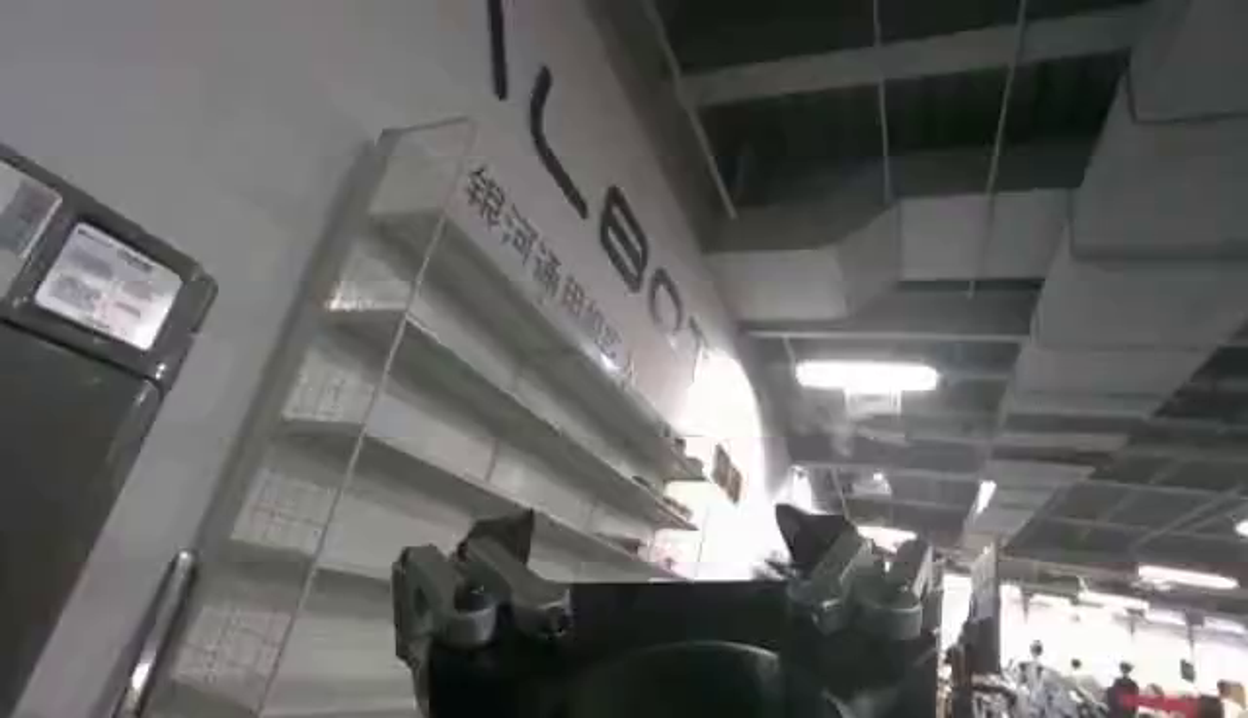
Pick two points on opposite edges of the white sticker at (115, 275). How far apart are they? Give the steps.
Actual span ≈ 8.3 cm
Edges: (90, 326), (130, 247)
Span in pixels = √((130 − 90)² + (326 − 247)²) = 89 px
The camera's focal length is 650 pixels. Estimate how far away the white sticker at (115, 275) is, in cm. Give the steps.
Depth = focal length × actual span / span in pixels = 650 × 8.3 / 89 = 60.6 cm
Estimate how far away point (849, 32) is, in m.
3.898
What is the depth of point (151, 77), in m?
1.531
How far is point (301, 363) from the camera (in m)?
1.854
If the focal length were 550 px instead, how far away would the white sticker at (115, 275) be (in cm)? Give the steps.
Depth = focal length × actual span / span in pixels = 550 × 8.3 / 89 = 51.3 cm
